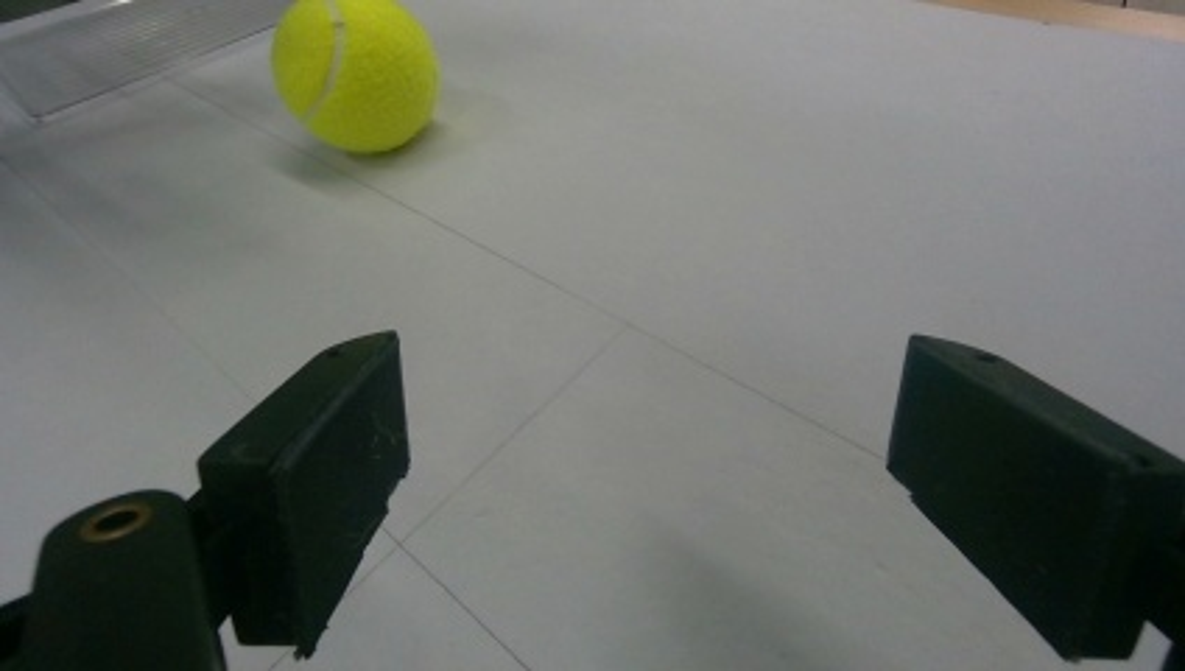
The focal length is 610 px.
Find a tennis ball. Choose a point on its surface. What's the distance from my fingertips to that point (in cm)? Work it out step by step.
Where the fingertips would meet: pixel (639, 370), depth ≈ 11.2 cm
Tennis ball: pixel (350, 46), depth ≈ 23.2 cm
Ahead = object depth − fingertip depth = 23.2 − 11.2 = 12.0 cm
Right of the fingertips ≈ -10.1 cm
Down from the fingertips ≈ -11.8 cm
Total distance = √(ahead² + right² + down²) = √(12.0² + (-10.1)² + (-11.8)²) = 19.6 cm
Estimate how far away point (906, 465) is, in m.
0.096
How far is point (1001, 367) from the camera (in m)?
0.085
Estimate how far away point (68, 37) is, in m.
0.412
